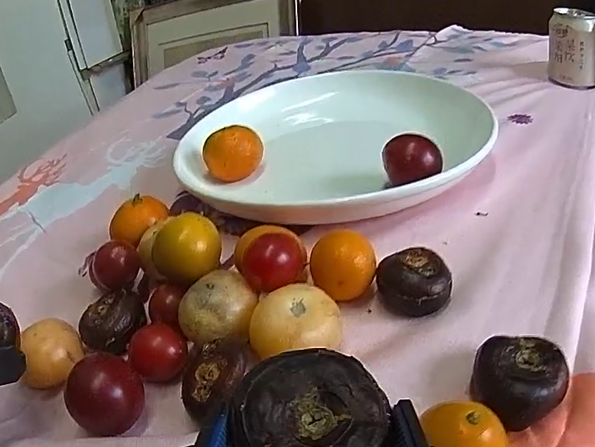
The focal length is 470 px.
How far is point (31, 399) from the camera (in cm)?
23.2
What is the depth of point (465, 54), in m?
0.569
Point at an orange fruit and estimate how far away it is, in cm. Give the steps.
Location: (342, 258)
Edges: (316, 242), (370, 284)
Span in pixels = sqrt((370 - 316)^2 + (284 - 242)^2) = 68 px
Real span ≈ 3.6 cm
Depth = focal length * real span / span in pixels = 470 * 3.6 / 68 = 24.9 cm
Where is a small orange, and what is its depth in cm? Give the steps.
Location: (232, 153)
Edges: (205, 164), (261, 141)
Span in pixels = sqrt((261 - 205)^2 + (164 - 141)^2) = 61 px
Real span ≈ 4.6 cm
Depth = focal length * real span / span in pixels = 470 * 4.6 / 61 = 35.4 cm
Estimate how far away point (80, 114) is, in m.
1.420
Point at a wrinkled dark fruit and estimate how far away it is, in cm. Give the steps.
Location: (308, 413)
Edges: (229, 429), (390, 429)
Span in pixels = 390 - 229 = 161 px
Real span ≈ 3.9 cm
Depth = focal length * real span / span in pixels = 470 * 3.9 / 161 = 11.4 cm
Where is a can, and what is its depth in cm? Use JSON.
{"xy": [572, 29], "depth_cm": 41.2}
